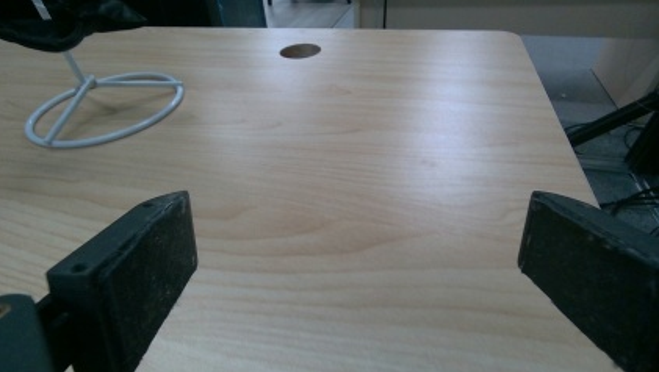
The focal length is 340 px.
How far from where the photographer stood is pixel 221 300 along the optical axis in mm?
163

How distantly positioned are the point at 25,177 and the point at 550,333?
339 millimetres

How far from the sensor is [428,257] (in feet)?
0.572

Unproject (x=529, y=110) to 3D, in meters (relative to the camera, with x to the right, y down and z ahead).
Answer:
(0.162, -0.061, 0.272)

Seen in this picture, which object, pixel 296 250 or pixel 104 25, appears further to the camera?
pixel 104 25

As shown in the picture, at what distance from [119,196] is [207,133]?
8.1 centimetres

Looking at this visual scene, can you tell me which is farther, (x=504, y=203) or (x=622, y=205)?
(x=622, y=205)

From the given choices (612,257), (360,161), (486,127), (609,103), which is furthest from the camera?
(609,103)

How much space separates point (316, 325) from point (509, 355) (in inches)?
3.15

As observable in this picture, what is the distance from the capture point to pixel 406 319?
0.151 m

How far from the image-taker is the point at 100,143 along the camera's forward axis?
0.274m

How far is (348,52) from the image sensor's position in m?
0.389

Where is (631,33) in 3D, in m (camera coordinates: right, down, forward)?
(1.079, -0.546, 1.208)

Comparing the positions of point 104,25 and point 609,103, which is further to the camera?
point 609,103

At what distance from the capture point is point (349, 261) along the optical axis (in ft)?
0.575

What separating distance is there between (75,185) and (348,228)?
0.195m

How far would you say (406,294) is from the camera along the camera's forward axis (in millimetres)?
160

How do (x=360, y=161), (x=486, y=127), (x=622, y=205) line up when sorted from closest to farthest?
(x=360, y=161) < (x=486, y=127) < (x=622, y=205)

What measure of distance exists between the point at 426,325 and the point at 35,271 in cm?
20.5

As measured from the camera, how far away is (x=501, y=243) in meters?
0.178

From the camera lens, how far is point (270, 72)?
36.1cm

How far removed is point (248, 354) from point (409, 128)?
19.2cm

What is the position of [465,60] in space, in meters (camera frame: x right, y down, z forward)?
(0.142, -0.132, 0.353)
